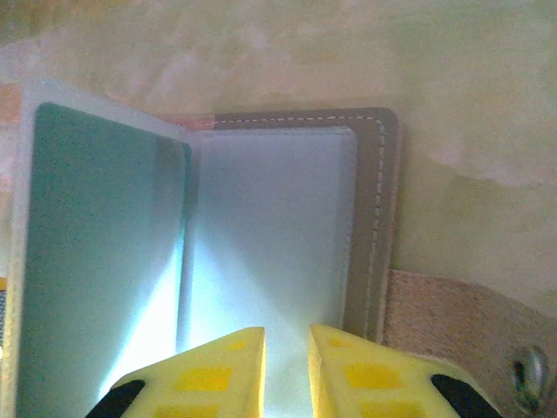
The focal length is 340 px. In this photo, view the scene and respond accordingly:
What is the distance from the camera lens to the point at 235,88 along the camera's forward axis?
11.3 cm

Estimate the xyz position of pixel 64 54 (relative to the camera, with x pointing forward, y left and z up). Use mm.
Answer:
(159, 103, 74)

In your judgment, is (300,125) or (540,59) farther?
(300,125)

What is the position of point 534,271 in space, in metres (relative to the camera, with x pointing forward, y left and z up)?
(0.075, -0.057, -0.014)

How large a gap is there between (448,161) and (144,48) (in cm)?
12.0

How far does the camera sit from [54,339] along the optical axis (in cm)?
7.2

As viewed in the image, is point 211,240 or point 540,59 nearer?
point 540,59

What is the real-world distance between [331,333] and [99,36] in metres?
0.154

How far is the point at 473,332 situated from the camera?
0.262 ft

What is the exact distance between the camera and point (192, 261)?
10.6 cm

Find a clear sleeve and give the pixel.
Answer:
(270, 235)

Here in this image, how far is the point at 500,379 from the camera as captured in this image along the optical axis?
7.8 centimetres

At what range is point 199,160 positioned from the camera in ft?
0.347

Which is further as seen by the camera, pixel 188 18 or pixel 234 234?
pixel 188 18

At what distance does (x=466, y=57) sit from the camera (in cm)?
8.1

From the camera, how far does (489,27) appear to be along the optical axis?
0.078 m

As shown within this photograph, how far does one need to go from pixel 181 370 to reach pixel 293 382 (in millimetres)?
42
